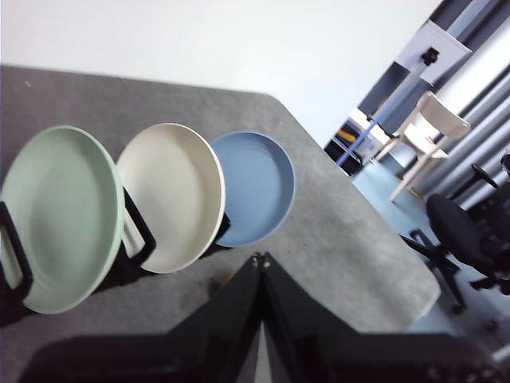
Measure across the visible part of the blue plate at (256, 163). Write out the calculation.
Real span ~ 18.9 cm
Edges: (252, 132), (257, 241)
Span in pixels = sqrt((257 - 252)**2 + (241 - 132)**2) = 109 px
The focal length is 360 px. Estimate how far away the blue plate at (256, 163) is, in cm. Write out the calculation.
Distance from the camera = focal length * real span / span in pixels = 360 * 18.9 / 109 = 62.4 cm
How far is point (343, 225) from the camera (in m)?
0.887
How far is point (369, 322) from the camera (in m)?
0.698
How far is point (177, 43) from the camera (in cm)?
83.1
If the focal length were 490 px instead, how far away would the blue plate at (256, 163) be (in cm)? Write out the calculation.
Distance from the camera = focal length * real span / span in pixels = 490 * 18.9 / 109 = 85.0 cm
